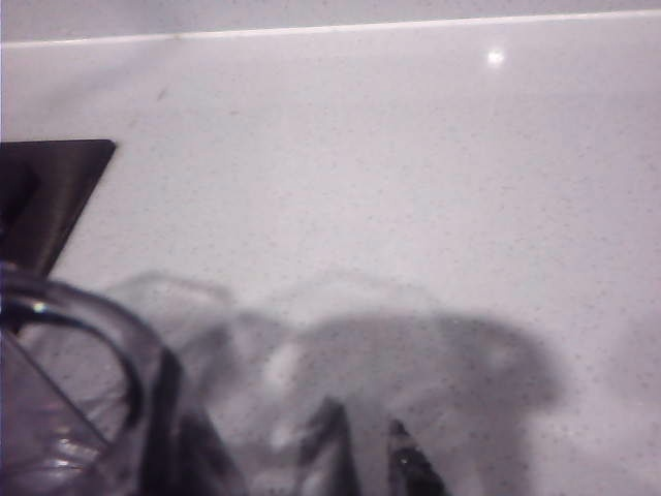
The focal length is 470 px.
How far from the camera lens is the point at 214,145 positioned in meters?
0.227

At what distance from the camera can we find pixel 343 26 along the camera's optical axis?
0.950ft

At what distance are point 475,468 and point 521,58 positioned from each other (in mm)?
217

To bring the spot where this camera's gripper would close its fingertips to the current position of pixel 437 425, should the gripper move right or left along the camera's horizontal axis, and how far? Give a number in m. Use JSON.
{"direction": "right", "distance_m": 0.038}

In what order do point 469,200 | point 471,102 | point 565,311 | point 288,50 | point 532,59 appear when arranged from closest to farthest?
point 565,311, point 469,200, point 471,102, point 532,59, point 288,50

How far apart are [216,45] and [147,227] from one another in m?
0.151

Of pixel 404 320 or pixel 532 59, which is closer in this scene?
pixel 404 320

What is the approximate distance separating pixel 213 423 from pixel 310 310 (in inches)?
1.84

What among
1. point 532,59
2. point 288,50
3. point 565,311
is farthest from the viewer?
point 288,50

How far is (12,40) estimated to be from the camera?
30.5 centimetres

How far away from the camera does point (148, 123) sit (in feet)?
0.796

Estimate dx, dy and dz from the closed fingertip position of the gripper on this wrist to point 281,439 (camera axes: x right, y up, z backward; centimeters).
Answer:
(-0.7, -1.8, -3.9)

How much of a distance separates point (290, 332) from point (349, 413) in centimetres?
3.4

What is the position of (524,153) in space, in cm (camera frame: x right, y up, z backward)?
(8.2, 4.1, -20.7)

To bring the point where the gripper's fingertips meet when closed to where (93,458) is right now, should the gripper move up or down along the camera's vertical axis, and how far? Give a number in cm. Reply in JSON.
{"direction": "down", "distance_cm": 2.4}

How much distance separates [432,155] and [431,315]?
0.084 meters

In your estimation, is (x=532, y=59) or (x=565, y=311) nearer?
(x=565, y=311)

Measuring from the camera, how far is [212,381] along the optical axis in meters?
0.148

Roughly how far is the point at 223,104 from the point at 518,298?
0.582 feet

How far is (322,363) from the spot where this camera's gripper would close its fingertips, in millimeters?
54

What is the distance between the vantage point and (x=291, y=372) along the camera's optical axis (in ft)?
0.485

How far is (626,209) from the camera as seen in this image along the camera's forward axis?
181 millimetres

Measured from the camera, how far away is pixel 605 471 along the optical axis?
0.123 meters

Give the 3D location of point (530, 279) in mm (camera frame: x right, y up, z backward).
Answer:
(67, -11, -164)

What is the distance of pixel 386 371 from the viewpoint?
146 millimetres

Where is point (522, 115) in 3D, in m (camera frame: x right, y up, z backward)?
(0.088, 0.063, -0.225)

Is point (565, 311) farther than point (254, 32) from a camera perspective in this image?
No
